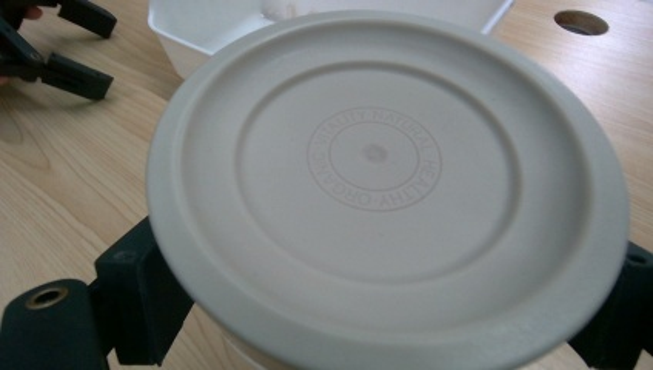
At which pixel can you see a white rectangular bin, and how far away, in millimeters?
Answer:
(193, 23), 280mm
Please tell me the depth of point (105, 272) as seen from the camera. Report lengths in millimeters.
Answer:
66mm from the camera.
